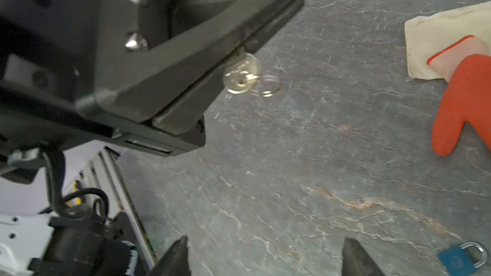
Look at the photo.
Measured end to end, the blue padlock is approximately 4.6 centimeters.
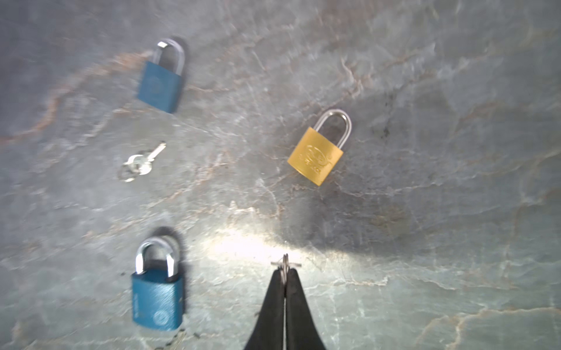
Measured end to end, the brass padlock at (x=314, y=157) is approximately 4.2 centimeters.
